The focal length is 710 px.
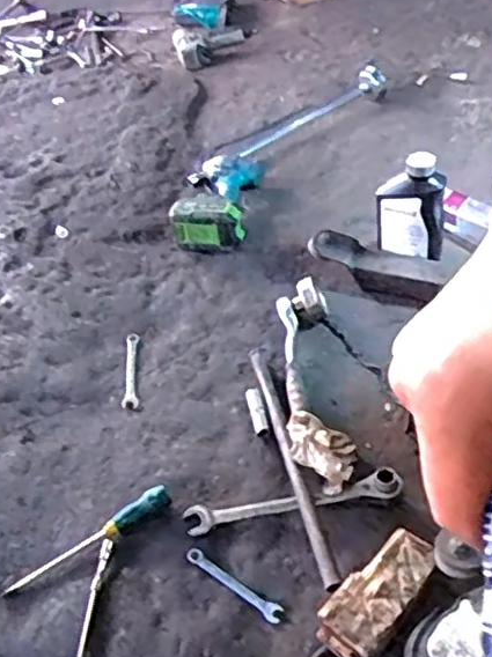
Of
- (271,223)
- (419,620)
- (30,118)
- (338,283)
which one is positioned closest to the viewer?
(419,620)

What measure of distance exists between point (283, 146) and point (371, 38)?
55.0 cm

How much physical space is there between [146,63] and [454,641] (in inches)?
71.77

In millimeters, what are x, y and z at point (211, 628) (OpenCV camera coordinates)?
(-41, 351, 846)

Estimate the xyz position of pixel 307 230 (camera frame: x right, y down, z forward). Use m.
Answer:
(0.120, -0.192, 1.401)

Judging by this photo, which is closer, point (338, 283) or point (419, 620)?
point (419, 620)

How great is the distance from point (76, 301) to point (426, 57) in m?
1.216

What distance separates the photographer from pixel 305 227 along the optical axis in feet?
4.616

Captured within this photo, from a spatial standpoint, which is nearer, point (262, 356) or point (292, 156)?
point (262, 356)

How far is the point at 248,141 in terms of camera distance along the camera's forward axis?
1731mm

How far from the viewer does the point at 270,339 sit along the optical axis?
1.203 metres

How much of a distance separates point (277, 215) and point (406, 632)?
0.852 m

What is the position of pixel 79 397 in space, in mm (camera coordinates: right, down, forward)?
(-267, 110, 1135)

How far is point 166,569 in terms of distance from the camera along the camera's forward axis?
90.5cm

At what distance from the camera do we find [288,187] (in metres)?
1.528

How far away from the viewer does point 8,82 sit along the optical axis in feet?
6.511

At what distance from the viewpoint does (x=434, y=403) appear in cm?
22.7

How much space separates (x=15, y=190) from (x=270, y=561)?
1.064 meters

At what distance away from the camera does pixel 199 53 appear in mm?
2026

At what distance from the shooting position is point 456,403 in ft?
0.738

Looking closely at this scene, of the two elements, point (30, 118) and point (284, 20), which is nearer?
point (30, 118)

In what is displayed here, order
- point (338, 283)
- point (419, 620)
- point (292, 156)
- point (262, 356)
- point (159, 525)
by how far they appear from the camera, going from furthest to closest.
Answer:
point (292, 156) → point (338, 283) → point (262, 356) → point (159, 525) → point (419, 620)

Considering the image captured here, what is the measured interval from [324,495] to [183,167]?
922mm
